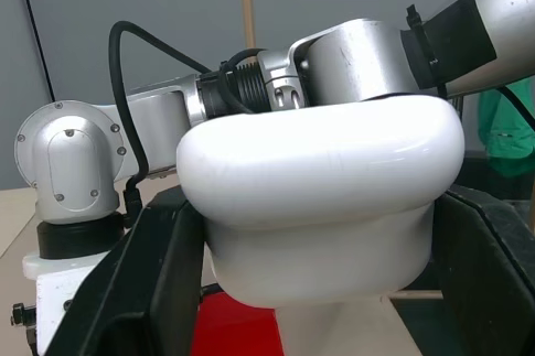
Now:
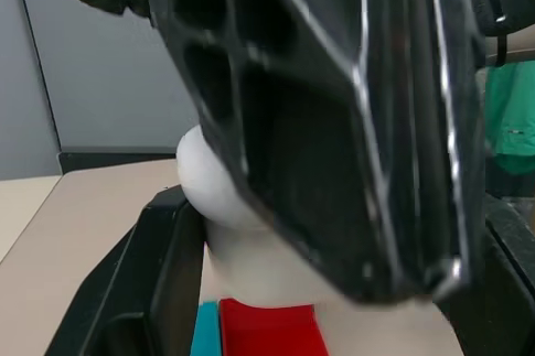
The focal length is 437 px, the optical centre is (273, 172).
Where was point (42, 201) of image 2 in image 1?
hidden
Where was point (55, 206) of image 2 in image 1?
hidden
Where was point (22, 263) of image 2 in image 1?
[23, 254]
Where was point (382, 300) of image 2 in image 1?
moved
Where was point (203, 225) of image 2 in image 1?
on the gripper
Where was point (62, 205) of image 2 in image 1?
hidden
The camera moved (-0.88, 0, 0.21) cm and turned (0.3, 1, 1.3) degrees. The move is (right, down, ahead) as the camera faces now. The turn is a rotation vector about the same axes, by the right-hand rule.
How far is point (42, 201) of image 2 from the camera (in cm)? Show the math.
Match in image 1: hidden, so can't triangulate
Depth ~ 62.4 cm
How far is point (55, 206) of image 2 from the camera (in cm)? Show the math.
Match in image 1: hidden, so can't triangulate
Depth ~ 59.9 cm
